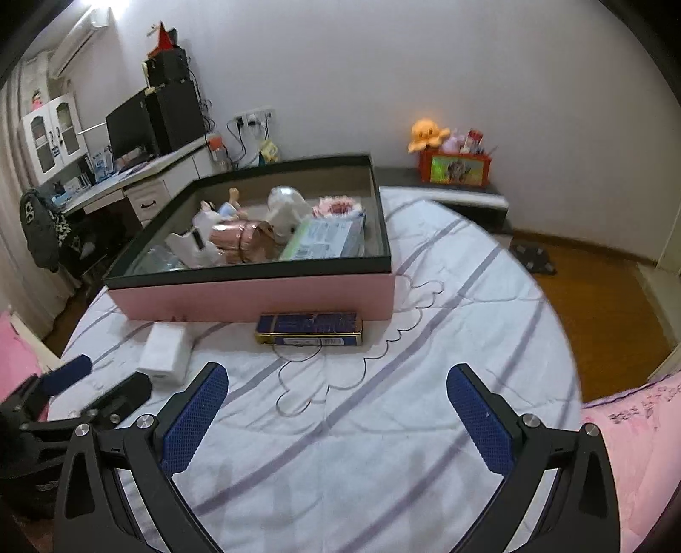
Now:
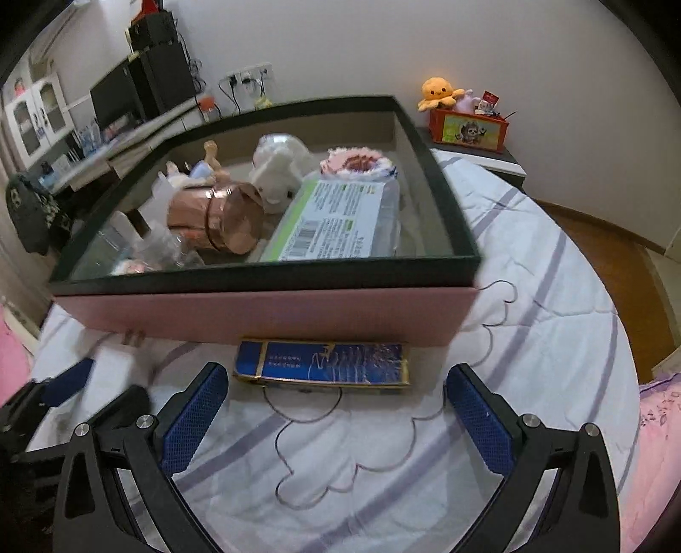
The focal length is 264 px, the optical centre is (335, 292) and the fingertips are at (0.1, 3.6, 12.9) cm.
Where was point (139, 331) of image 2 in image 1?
[183, 315]
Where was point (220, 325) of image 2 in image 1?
[245, 305]
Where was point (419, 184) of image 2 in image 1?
[377, 221]
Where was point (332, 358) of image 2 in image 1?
[315, 321]
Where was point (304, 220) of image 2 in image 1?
[301, 245]
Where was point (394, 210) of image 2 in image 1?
[357, 238]
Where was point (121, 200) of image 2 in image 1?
[162, 226]
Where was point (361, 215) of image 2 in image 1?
[335, 241]
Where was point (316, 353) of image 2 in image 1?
[307, 319]
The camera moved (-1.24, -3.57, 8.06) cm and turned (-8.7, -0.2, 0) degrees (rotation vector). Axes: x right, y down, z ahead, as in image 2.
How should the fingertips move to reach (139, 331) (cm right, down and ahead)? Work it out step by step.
In image 1: (183, 315)
Lens distortion: too large to triangulate
Depth ≈ 13.1 cm
Right of the camera ≈ -12.4 cm
Down from the camera ≈ 2.5 cm
Offset = (right, down, depth) − fingertips = (-12.4, 2.5, 13.1) − (0.1, 3.6, 12.9) = (-12.5, -1.1, 0.2) cm
If I closed now, would that point be between the fingertips? no
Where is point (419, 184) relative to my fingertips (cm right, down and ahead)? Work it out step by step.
In image 1: (377, 221)
Lens distortion: too large to triangulate
Depth ≈ 14.9 cm
Right of the camera ≈ 5.3 cm
Down from the camera ≈ -6.7 cm
Offset = (right, down, depth) − fingertips = (5.3, -6.7, 14.9) − (0.1, 3.6, 12.9) = (5.2, -10.3, 2.0) cm
If I closed now, would that point be between the fingertips? no
